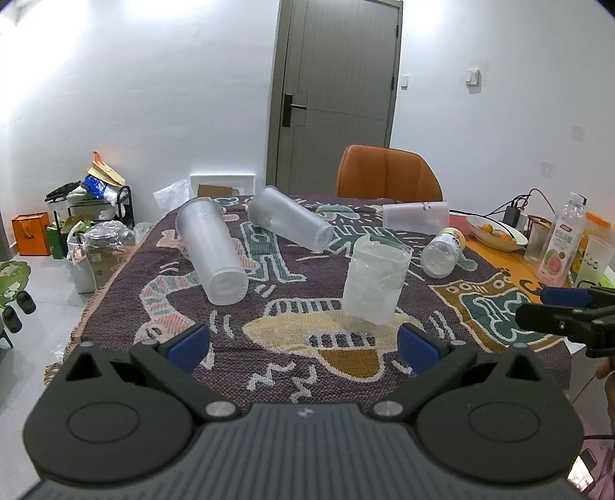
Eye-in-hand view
What is the distance between the camera and the spot at pixel (360, 195)? (Unit: millimetres) Digits only.
Answer: 1019
What is the distance between the camera and the spot at pixel (394, 324)? (Unit: millimetres) Digits only.
Answer: 339
What is the distance between the camera and the spot at pixel (156, 154)? (Unit: millimetres) Digits only.
Answer: 1662
What is the distance between the camera and the spot at pixel (533, 138)? (Unit: millimetres) Digits only.
Answer: 756
What is the distance between the camera and the spot at pixel (401, 306)? (Unit: millimetres) Digits only.
Answer: 374
What is the distance between the camera and the spot at pixel (487, 255)? (Unit: millimetres) Digits only.
Answer: 586
What's the camera's distance to the spot at pixel (419, 55)? (Unit: millimetres) Digits only.
Answer: 1382
dist the spot at pixel (156, 154) to the spot at pixel (394, 324)? (Unit: millimetres) Digits only.
Answer: 1899
